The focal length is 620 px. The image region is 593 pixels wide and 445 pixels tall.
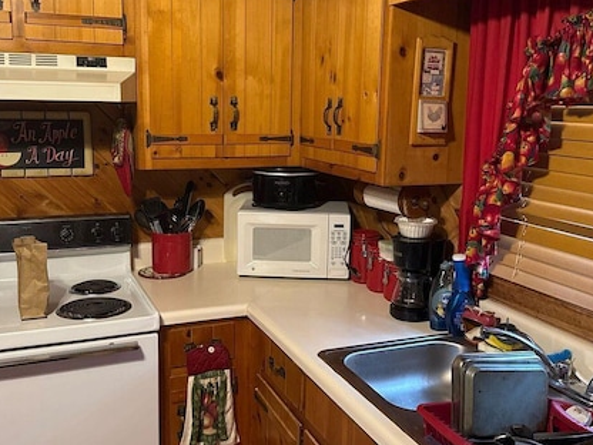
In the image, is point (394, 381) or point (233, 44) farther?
point (233, 44)

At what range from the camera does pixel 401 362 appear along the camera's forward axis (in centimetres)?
185

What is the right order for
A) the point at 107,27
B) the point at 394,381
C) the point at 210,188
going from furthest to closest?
the point at 210,188, the point at 107,27, the point at 394,381

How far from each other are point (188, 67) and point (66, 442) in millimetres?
1363

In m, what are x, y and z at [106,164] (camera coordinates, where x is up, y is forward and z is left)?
(0.24, 2.56, 0.79)

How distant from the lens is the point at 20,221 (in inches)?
93.2

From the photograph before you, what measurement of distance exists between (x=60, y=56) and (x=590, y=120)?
65.2 inches

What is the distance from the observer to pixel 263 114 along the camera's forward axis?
8.03 ft

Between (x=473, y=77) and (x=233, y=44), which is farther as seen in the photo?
(x=233, y=44)

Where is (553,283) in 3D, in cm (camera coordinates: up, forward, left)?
(-17, 177, -72)

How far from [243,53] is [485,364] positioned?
1.52 metres

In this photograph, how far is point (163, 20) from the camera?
223 cm

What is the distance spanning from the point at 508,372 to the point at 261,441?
1.16 meters

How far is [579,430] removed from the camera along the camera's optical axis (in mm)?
1362

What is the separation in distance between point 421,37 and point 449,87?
7.6 inches

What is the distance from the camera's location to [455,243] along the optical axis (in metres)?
2.20

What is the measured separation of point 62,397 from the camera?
6.65 ft

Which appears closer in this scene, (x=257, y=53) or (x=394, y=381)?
(x=394, y=381)

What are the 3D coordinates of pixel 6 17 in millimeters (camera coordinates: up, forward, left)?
(683, 2035, 969)

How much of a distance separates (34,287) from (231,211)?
2.90 feet

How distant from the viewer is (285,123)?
2494mm

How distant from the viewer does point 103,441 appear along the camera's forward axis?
2.11 metres

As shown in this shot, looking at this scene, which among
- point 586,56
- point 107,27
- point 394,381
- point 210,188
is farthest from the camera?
point 210,188
